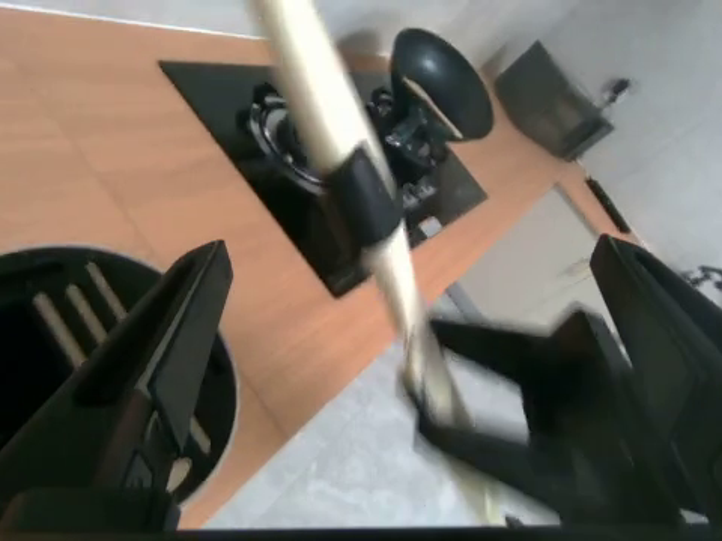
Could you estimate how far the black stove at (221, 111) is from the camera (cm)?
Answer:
About 67.5 cm from the camera.
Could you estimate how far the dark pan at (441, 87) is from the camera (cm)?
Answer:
About 103.8 cm from the camera.
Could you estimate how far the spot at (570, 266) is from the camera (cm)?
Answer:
About 169.4 cm from the camera.
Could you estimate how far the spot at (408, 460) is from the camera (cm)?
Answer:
About 175.9 cm from the camera.
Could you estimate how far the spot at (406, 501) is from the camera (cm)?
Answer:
About 169.0 cm from the camera.
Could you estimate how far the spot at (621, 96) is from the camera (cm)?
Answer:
About 171.5 cm from the camera.
